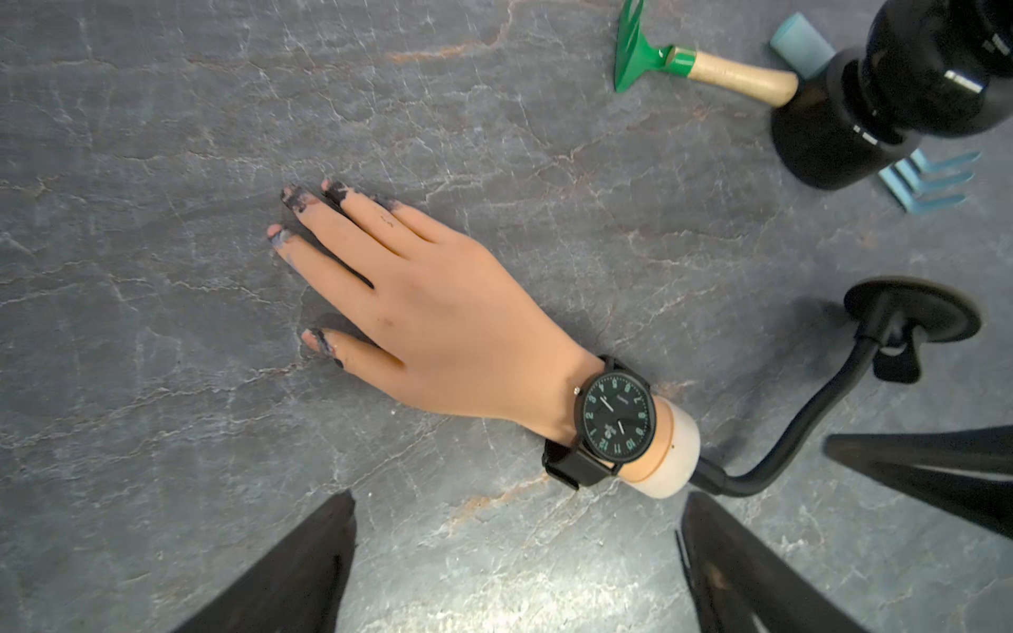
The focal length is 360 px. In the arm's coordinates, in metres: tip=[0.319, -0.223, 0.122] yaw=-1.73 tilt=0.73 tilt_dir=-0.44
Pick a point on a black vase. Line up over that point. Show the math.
Black vase: pixel (877, 109)
Going straight down, the gripper lands at: (463, 455)
Offset right in the picture: about 0.274 m
Offset up in the picture: about 0.211 m
Picture right, in the arm's axes = (cos(yaw), sin(yaw)) = (cos(-1.73), sin(-1.73)) = (-0.159, -0.987)
Picture up, in the arm's axes = (-sin(yaw), cos(yaw)) = (0.987, -0.159)
Move = offset right * picture right + offset up * picture up = 0.274 * (-0.159, -0.987) + 0.211 * (0.987, -0.159) = (0.165, -0.304) m
Goal = tip + move = (0.319, -0.223) + (0.165, -0.304) = (0.484, -0.527) m
Distance to move = sqrt(0.165^2 + (-0.304)^2) = 0.346 m
Lined up before moving (within 0.02 m)? 0.346 >= 0.02, so no
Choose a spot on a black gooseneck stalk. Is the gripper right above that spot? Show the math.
Black gooseneck stalk: pixel (811, 417)
Going straight down, the gripper lands at: (463, 455)
Offset right in the picture: about 0.210 m
Offset up in the picture: about 0.017 m
Picture right, in the arm's axes = (cos(yaw), sin(yaw)) = (cos(-1.73), sin(-1.73)) = (-0.159, -0.987)
Picture up, in the arm's axes = (-sin(yaw), cos(yaw)) = (0.987, -0.159)
Move = offset right * picture right + offset up * picture up = 0.210 * (-0.159, -0.987) + 0.017 * (0.987, -0.159) = (-0.017, -0.210) m
Goal = tip + move = (0.319, -0.223) + (-0.017, -0.210) = (0.302, -0.433) m
Distance to move = sqrt((-0.017)^2 + (-0.210)^2) = 0.211 m
Lined up (within 0.02 m)? 0.211 >= 0.02, so no
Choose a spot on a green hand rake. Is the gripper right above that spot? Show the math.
Green hand rake: pixel (657, 59)
Going straight down, the gripper lands at: (463, 455)
Offset right in the picture: about 0.143 m
Offset up in the picture: about 0.271 m
Picture right, in the arm's axes = (cos(yaw), sin(yaw)) = (cos(-1.73), sin(-1.73)) = (-0.159, -0.987)
Picture up, in the arm's axes = (-sin(yaw), cos(yaw)) = (0.987, -0.159)
Move = offset right * picture right + offset up * picture up = 0.143 * (-0.159, -0.987) + 0.271 * (0.987, -0.159) = (0.245, -0.184) m
Goal = tip + move = (0.319, -0.223) + (0.245, -0.184) = (0.564, -0.407) m
Distance to move = sqrt(0.245^2 + (-0.184)^2) = 0.306 m
Lined up (within 0.02 m)? 0.306 >= 0.02, so no
